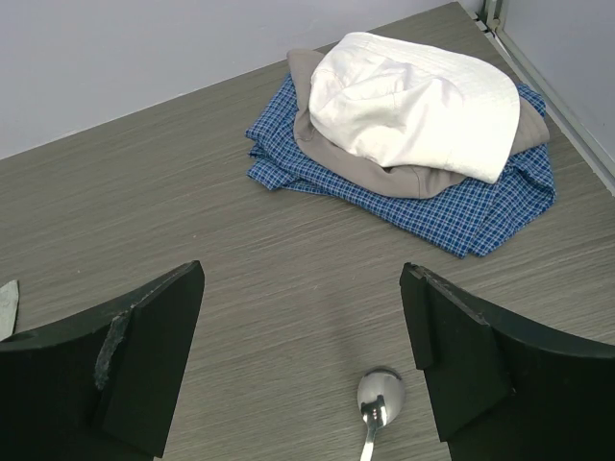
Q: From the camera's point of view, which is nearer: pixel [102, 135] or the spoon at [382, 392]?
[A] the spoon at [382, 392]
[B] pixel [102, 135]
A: A
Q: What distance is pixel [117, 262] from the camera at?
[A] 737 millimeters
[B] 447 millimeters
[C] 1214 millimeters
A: B
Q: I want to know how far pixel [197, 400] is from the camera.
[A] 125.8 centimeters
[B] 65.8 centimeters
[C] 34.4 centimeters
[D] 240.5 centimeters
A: C
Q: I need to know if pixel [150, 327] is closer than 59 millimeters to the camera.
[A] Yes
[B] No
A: B
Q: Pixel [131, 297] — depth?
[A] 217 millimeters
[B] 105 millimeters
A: B
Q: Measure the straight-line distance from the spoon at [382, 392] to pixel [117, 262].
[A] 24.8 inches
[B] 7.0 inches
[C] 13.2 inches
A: C
